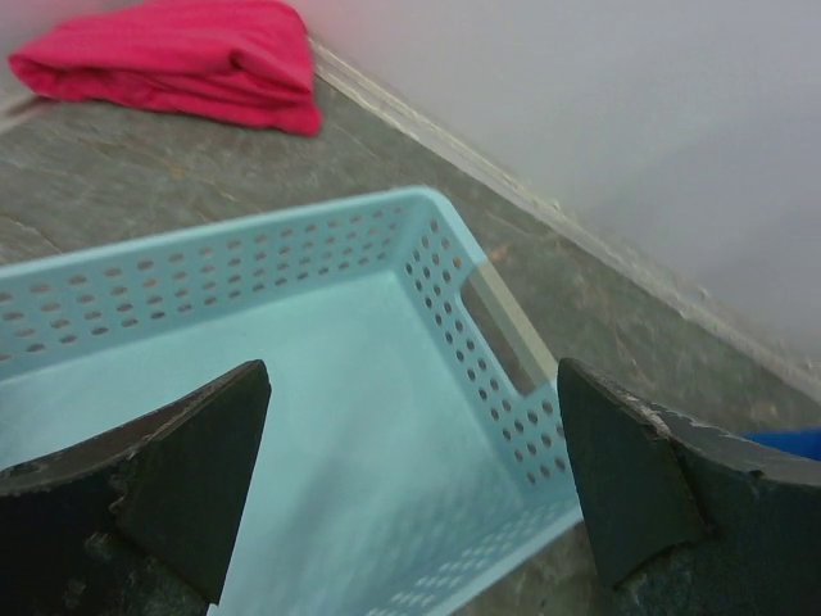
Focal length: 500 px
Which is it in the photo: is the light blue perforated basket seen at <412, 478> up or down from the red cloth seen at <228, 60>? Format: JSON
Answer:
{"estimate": "down"}
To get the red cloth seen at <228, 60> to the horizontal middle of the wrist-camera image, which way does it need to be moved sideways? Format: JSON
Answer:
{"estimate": "right"}
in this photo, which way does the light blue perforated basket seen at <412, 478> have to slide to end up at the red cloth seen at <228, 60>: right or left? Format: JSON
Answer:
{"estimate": "left"}
